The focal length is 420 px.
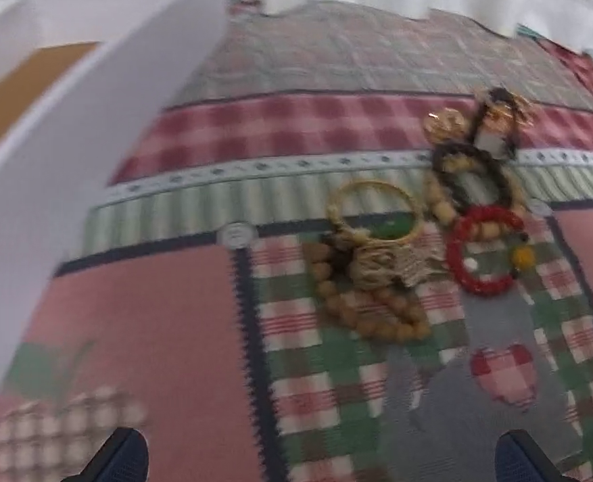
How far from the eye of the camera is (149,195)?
296mm

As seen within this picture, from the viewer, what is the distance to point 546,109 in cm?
41.1

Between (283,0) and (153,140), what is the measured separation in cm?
30.3

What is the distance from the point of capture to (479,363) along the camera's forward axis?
0.730 feet

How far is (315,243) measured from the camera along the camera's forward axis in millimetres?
253

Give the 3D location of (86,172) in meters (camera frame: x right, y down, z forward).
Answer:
(-0.150, -0.054, 0.271)

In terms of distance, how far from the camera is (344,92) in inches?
15.19

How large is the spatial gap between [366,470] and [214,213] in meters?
0.190

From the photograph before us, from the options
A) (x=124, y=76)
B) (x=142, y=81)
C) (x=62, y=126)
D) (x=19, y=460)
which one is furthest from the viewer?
(x=142, y=81)

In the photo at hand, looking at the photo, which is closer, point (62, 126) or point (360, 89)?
point (62, 126)

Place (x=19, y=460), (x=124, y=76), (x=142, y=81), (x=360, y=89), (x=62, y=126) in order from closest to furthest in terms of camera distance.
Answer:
(x=19, y=460) < (x=62, y=126) < (x=124, y=76) < (x=142, y=81) < (x=360, y=89)

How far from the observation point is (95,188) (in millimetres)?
287

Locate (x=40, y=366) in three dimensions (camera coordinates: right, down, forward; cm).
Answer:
(-15.8, 6.9, 21.2)

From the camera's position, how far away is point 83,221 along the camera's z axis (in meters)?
0.280

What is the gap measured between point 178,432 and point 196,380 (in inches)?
1.21

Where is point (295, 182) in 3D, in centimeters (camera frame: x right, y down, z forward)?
(-0.1, -4.3, 30.6)

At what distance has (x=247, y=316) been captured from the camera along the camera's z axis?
0.780 feet

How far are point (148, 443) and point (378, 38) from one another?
49.1 centimetres

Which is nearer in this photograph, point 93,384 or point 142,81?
point 93,384

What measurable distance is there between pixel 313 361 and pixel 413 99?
0.945ft

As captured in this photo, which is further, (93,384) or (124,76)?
(124,76)

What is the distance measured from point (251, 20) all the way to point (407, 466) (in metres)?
0.526

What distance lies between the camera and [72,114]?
0.780ft
